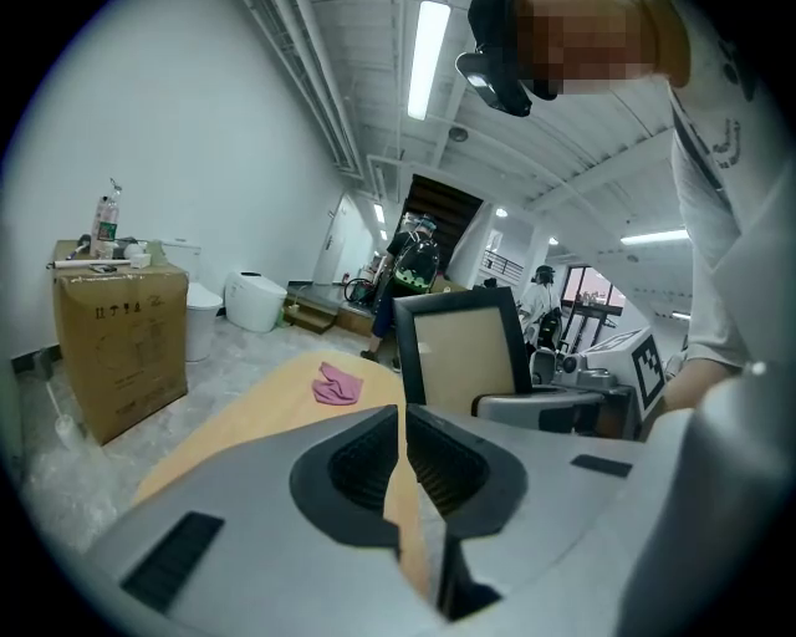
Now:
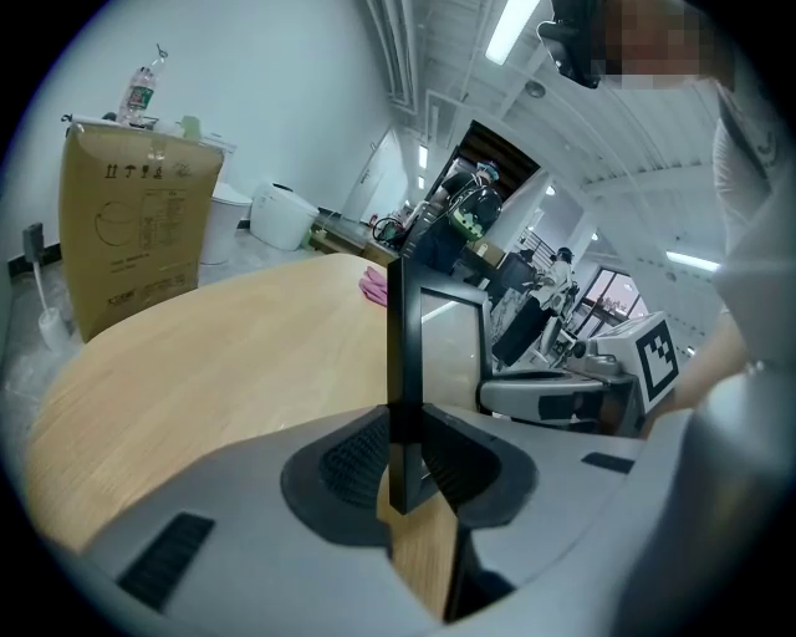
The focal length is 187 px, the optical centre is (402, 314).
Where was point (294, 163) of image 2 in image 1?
[258, 248]
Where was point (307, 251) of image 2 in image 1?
[283, 329]
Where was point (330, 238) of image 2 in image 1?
[303, 310]
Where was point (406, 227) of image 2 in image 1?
[374, 283]
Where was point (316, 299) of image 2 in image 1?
[275, 418]
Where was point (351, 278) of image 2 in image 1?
[307, 380]
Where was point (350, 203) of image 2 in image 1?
[319, 269]
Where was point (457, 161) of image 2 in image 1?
[407, 214]
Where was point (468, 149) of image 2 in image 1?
[415, 201]
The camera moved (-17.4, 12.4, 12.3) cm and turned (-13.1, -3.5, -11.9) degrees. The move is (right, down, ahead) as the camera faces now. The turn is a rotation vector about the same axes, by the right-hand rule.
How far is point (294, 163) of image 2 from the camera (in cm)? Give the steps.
In image 1: (258, 248)
Lens distortion: too large to triangulate
Depth by eye ≈ 149.4 cm
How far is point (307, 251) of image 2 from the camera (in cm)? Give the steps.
In image 1: (283, 329)
Lens distortion: too large to triangulate
Depth by eye ≈ 181.3 cm
